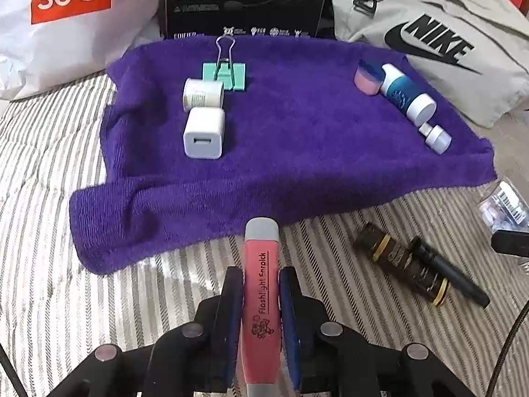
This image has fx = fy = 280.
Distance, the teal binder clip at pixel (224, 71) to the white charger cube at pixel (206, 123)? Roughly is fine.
9 centimetres

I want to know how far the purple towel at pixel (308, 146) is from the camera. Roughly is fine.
22 centimetres

